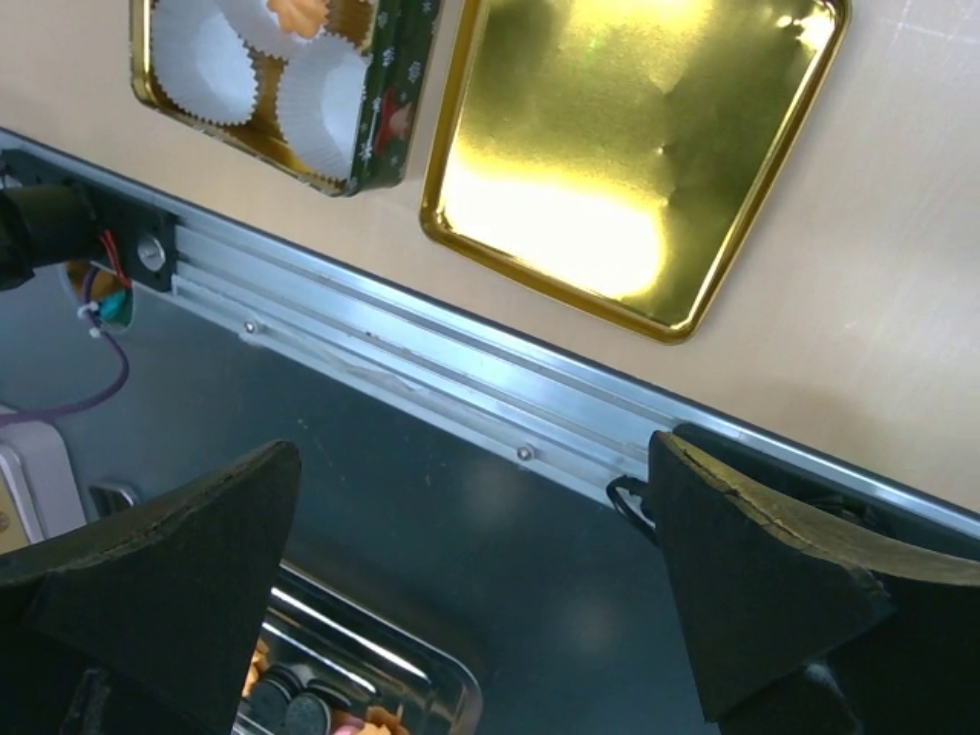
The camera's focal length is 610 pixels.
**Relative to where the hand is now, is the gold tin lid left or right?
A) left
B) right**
B)

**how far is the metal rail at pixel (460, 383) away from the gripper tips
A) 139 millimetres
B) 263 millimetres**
B)

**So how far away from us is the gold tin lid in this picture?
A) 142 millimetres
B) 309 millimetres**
B)

